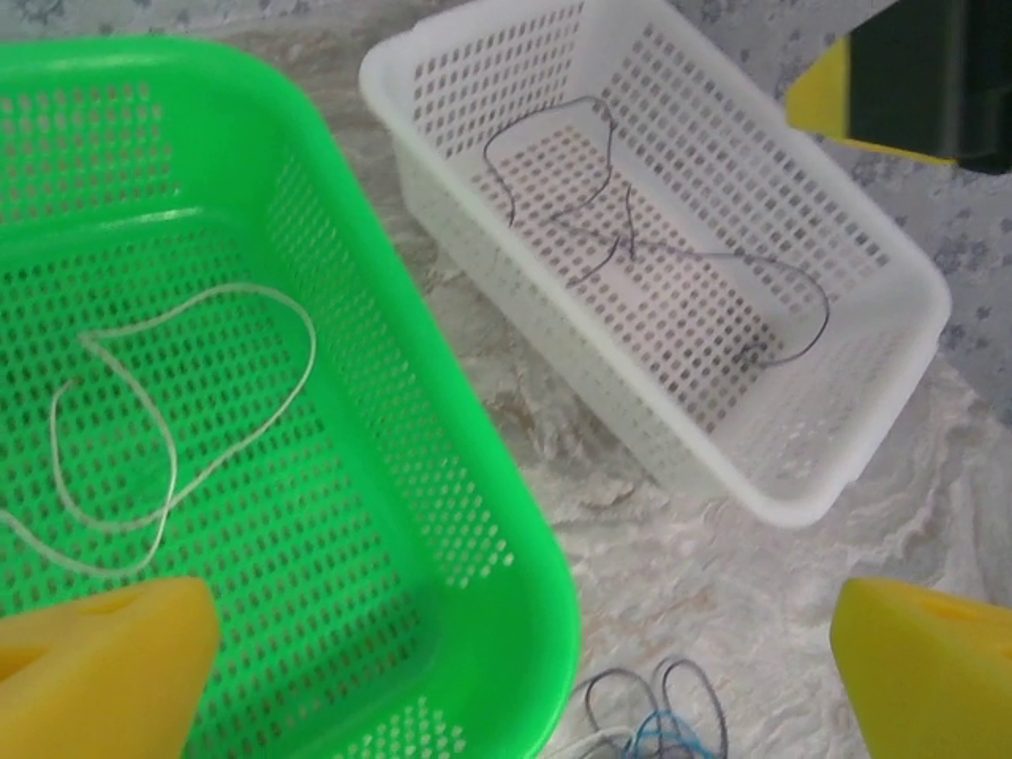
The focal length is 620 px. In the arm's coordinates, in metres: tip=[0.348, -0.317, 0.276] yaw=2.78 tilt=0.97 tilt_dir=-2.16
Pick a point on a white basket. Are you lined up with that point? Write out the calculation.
White basket: pixel (554, 351)
Going straight down, the gripper lands at: (361, 676)
Offset right in the image ≈ 0.094 m
Offset up in the image ≈ 0.184 m
Image right, in the arm's axes = (cos(yaw), sin(yaw)) = (cos(2.78), sin(2.78)) = (-0.935, 0.354)
Image up, in the arm's axes = (-sin(yaw), cos(yaw)) = (-0.354, -0.935)
Move = offset right × image right + offset up × image up = 0.094 × (-0.935, 0.354) + 0.184 × (-0.354, -0.935) = (-0.153, -0.139) m
Target = tip + move = (0.348, -0.317) + (-0.153, -0.139) = (0.195, -0.456) m
Distance to move = √((-0.153)² + (-0.139)²) = 0.207 m
Lined up (within 0.02 m)? 0.207 ≥ 0.02, so no
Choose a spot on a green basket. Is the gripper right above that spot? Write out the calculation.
Green basket: pixel (483, 459)
Going straight down, the gripper lands at: (361, 676)
Offset right in the image ≈ 0.034 m
Offset up in the image ≈ 0.085 m
Image right, in the arm's axes = (cos(yaw), sin(yaw)) = (cos(2.78), sin(2.78)) = (-0.935, 0.354)
Image up, in the arm's axes = (-sin(yaw), cos(yaw)) = (-0.354, -0.935)
Move = offset right × image right + offset up × image up = 0.034 × (-0.935, 0.354) + 0.085 × (-0.354, -0.935) = (-0.062, -0.067) m
Target = tip + move = (0.348, -0.317) + (-0.062, -0.067) = (0.286, -0.384) m
Distance to move = √((-0.062)² + (-0.067)²) = 0.091 m
Lined up (within 0.02 m)? 0.091 ≥ 0.02, so no
